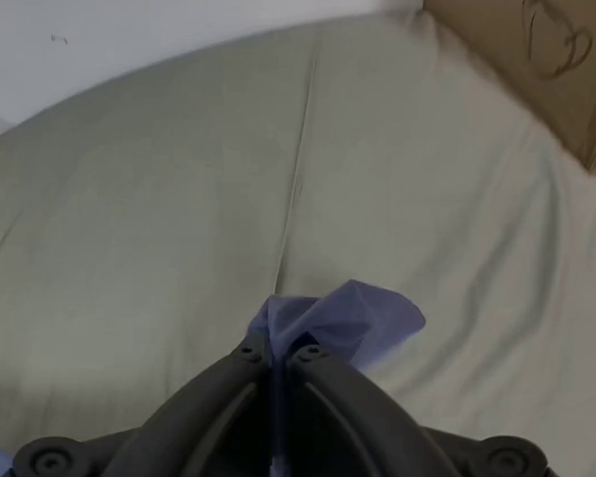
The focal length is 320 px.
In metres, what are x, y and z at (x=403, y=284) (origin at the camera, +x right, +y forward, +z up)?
(0.092, 0.273, -0.041)

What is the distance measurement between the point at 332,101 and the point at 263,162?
0.486ft

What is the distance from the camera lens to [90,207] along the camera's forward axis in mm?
395

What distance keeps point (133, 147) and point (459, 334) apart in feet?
1.651

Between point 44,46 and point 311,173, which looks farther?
point 44,46

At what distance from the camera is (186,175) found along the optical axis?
15.50 inches

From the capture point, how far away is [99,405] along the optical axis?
0.242 metres

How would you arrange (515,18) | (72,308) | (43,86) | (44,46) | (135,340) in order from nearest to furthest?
(135,340) < (72,308) < (515,18) < (44,46) < (43,86)

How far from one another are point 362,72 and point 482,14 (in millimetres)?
265

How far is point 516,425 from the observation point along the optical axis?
18.9 centimetres

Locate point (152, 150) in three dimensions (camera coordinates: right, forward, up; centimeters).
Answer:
(-22.1, 44.1, 13.0)

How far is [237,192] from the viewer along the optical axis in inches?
14.23

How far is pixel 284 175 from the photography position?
1.198ft

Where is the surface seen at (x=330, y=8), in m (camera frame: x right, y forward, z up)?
(0.085, 0.627, 0.537)

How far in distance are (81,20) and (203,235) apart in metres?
0.700

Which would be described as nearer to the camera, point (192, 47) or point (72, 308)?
point (72, 308)

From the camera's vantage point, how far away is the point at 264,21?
25.05 inches

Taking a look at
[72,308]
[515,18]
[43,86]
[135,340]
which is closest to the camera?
[135,340]

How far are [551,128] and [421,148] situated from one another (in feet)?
0.707

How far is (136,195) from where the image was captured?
0.389 m

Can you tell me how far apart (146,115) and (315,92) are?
1.005 feet

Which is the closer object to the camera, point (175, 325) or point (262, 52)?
point (175, 325)

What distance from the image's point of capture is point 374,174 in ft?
1.131
